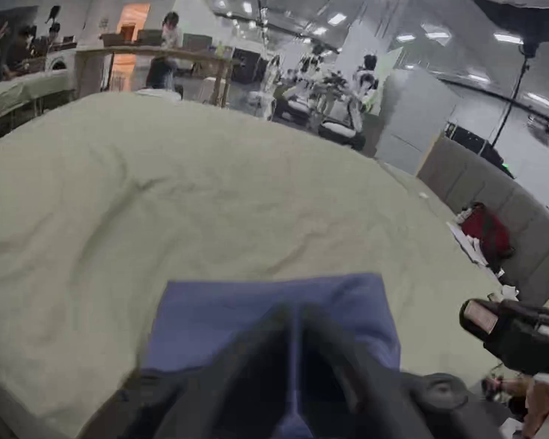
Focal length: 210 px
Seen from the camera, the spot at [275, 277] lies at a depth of 10.8 inches.
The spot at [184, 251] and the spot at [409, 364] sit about 13.5 inches from each other.
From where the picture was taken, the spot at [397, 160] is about 116.2 inches away.
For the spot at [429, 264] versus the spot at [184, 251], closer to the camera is the spot at [184, 251].
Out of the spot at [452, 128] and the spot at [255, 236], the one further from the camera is the spot at [452, 128].
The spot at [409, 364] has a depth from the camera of 8.1 inches.
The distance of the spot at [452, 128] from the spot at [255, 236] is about 201.1 inches.
